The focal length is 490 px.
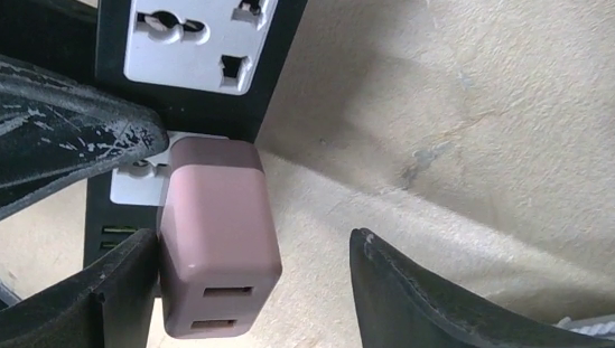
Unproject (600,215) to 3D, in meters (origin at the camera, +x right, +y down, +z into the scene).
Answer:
(0.084, 0.012, 0.147)

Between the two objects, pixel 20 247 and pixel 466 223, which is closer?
pixel 466 223

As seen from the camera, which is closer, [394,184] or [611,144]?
[611,144]

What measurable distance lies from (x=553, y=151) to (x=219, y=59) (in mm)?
99

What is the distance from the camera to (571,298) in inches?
6.25

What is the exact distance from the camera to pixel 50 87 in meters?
0.113

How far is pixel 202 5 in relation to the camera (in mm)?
113

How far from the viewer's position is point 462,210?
0.165 m

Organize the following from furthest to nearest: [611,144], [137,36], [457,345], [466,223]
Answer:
[466,223]
[611,144]
[137,36]
[457,345]

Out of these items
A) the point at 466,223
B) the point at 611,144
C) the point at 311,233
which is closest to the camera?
the point at 611,144

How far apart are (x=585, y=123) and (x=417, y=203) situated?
2.15 inches

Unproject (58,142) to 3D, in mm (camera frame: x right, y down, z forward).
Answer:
(-66, -8, 124)

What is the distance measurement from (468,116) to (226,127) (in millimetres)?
74

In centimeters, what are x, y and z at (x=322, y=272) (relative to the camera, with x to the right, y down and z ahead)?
(0.5, 4.1, 20.1)

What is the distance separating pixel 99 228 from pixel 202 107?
0.060 metres

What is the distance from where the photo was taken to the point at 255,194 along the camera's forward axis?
130 millimetres

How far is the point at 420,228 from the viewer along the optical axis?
174 millimetres

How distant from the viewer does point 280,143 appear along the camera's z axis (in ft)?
0.620

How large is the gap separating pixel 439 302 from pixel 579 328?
0.090 metres

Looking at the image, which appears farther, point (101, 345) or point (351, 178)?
point (351, 178)

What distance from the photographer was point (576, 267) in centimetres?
15.5

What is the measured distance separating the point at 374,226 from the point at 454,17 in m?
0.076

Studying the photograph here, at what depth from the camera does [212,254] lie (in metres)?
0.116
